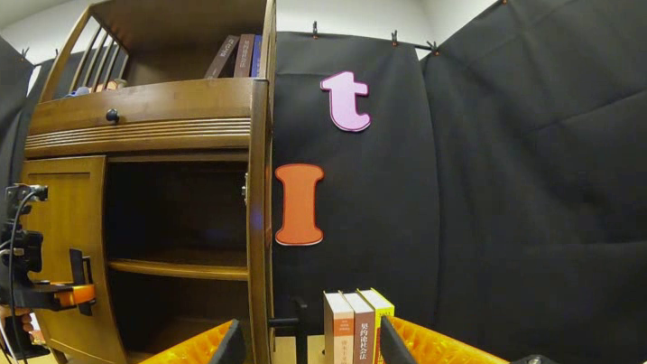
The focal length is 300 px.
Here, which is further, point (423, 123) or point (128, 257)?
point (423, 123)

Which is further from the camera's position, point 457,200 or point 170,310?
point 457,200

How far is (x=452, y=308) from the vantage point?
950 mm

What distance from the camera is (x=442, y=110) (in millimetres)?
1190

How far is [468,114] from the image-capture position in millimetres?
1047

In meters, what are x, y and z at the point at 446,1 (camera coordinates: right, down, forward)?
(1.071, -1.734, 1.834)

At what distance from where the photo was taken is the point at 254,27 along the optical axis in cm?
85.9

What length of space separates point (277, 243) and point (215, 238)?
25.5 centimetres

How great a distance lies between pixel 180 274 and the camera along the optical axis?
0.456 meters

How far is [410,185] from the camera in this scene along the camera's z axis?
111.4 cm

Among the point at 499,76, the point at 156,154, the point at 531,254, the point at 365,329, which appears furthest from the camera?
the point at 499,76

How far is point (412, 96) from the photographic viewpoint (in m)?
1.212

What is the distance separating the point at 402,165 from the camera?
112.9 centimetres

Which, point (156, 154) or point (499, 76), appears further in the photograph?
point (499, 76)

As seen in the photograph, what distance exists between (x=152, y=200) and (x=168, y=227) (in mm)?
108

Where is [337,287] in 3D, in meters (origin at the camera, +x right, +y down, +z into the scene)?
(0.058, 0.444, 1.008)

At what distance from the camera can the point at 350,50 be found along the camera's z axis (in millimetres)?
1244

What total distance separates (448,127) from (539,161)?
0.504 metres

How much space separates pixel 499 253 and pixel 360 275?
0.516 m

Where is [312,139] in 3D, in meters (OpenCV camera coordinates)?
(-0.040, -0.184, 1.096)

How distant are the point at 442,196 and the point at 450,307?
1.695 feet

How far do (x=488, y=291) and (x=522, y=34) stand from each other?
3.336 ft

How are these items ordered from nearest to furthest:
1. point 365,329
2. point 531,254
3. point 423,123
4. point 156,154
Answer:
point 156,154 < point 365,329 < point 531,254 < point 423,123
